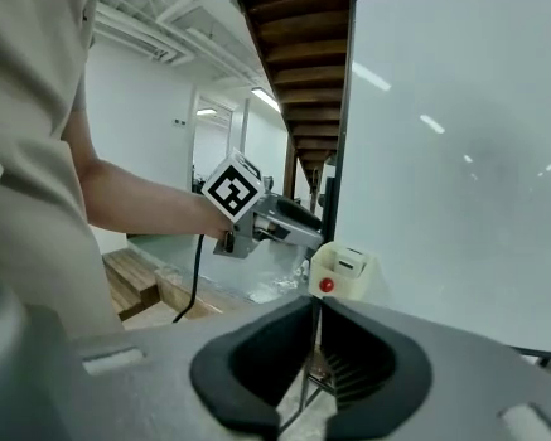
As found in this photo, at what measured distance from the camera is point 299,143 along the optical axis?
2841 millimetres

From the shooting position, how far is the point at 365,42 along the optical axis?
1.075 ft

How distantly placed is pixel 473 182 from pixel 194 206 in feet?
1.641

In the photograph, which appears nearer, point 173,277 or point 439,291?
point 439,291

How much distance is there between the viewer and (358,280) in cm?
34.9

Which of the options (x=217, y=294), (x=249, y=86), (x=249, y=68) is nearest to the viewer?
(x=217, y=294)

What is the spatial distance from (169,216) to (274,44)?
2.248 m

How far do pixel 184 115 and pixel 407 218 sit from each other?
122.71 inches

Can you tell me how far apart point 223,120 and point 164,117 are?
54.69 inches

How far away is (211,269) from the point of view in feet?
5.747

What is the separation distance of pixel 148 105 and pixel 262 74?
1.737 meters

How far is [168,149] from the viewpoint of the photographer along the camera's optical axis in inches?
96.34

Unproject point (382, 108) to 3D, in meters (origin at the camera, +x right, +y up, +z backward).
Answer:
(0.235, 0.254, -0.339)

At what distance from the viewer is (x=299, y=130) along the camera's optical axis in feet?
8.556

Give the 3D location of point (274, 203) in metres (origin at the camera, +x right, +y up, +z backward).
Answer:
(-0.003, 0.028, -0.318)

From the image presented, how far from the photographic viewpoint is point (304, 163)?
3202 mm

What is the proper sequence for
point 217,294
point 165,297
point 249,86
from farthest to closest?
point 249,86, point 165,297, point 217,294

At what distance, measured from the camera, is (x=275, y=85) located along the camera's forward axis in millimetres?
1958

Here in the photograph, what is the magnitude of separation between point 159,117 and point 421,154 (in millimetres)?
2924

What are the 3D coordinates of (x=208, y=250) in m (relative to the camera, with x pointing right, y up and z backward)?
(-0.753, -0.335, -2.145)

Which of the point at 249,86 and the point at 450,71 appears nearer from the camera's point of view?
the point at 450,71

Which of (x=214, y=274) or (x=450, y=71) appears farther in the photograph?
(x=214, y=274)

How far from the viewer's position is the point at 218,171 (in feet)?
0.821
